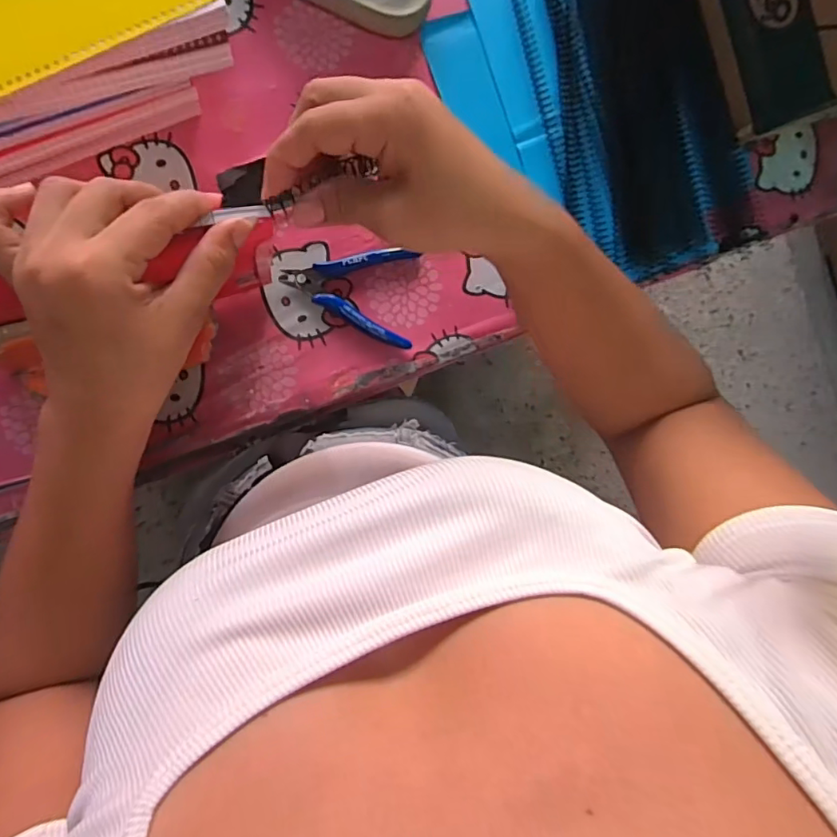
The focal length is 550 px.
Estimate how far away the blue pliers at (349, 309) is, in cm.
47.3
